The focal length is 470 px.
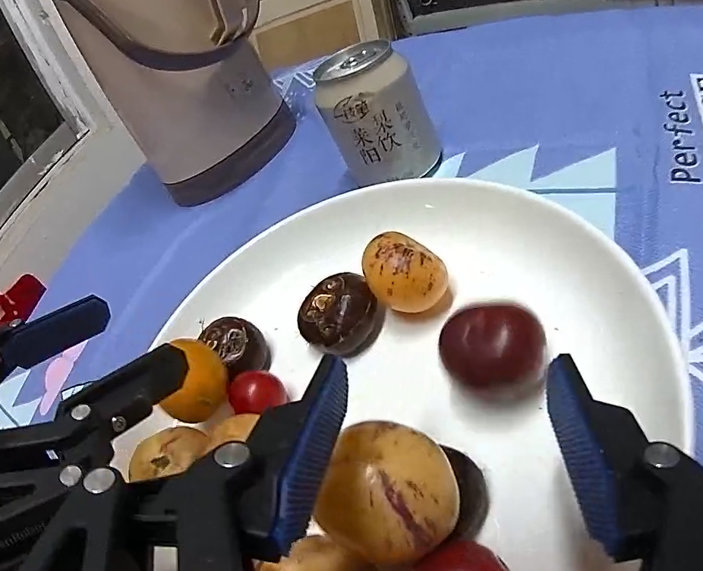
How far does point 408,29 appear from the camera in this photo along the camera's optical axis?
122.3 cm

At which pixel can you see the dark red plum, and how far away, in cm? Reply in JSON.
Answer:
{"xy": [493, 354], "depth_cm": 15.3}

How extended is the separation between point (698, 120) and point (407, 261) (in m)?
0.219

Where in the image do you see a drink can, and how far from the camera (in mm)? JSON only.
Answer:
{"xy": [377, 123], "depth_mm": 270}

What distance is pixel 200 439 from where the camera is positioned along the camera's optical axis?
0.191 m

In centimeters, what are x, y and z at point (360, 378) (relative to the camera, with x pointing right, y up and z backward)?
(0.4, -4.3, -21.5)

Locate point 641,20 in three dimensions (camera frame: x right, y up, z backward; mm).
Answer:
(265, 252, -325)

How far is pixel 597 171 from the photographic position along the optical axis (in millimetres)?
238

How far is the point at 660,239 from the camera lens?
19.1 cm

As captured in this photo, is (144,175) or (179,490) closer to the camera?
(179,490)

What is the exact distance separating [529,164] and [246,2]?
29.2 centimetres

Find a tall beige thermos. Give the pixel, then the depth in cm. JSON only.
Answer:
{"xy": [157, 17], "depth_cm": 31.9}

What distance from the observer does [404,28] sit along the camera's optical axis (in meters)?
1.209

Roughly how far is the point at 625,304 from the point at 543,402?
5.0 cm

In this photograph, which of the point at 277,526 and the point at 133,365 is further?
the point at 133,365

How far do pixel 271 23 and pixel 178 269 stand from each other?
1220 millimetres

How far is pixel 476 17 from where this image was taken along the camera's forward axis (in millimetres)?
1115

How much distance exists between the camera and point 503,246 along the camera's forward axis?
0.211 m

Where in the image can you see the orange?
(197, 381)

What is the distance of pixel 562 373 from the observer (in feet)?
0.339

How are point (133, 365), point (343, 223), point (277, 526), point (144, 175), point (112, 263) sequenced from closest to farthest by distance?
point (277, 526)
point (133, 365)
point (343, 223)
point (112, 263)
point (144, 175)

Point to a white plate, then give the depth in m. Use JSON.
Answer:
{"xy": [605, 275], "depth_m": 0.162}
